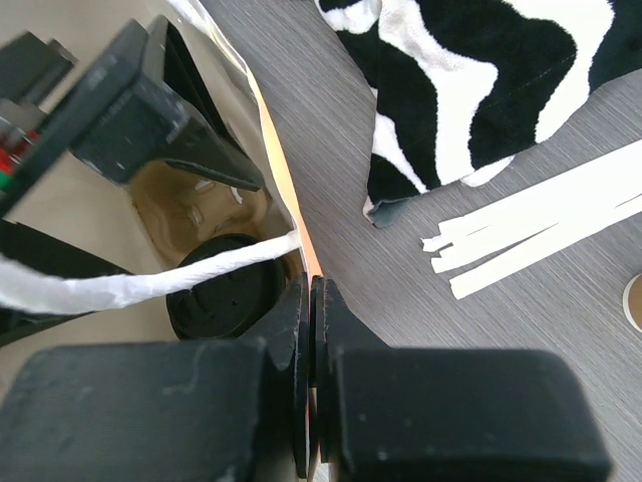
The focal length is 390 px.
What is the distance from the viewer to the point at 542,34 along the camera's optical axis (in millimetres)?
267

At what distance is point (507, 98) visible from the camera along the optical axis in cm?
29.2

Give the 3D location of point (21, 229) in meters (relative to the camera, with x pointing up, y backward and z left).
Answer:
(0.005, -0.174, 0.135)

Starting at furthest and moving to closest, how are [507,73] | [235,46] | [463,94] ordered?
1. [235,46]
2. [463,94]
3. [507,73]

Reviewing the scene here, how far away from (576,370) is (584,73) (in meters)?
0.25

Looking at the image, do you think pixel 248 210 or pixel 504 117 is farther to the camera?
pixel 248 210

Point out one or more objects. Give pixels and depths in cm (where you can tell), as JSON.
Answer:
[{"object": "white paper handle", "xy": [141, 286]}, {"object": "zebra-striped cushion", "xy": [482, 81], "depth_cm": 29.4}]

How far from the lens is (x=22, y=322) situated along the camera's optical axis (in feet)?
0.49

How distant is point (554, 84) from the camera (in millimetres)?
281

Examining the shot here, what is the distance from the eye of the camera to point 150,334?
1.220 feet

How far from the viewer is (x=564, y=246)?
364 millimetres

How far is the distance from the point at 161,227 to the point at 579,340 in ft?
1.31

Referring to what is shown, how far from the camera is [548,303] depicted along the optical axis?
14.16 inches

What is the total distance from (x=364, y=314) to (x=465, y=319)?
0.09 metres

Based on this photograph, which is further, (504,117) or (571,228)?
(571,228)

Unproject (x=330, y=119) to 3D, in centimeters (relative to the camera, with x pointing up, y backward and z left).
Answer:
(12.4, -40.3, -0.8)

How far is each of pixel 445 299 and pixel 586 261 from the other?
0.444 ft

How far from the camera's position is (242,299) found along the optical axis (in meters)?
0.26
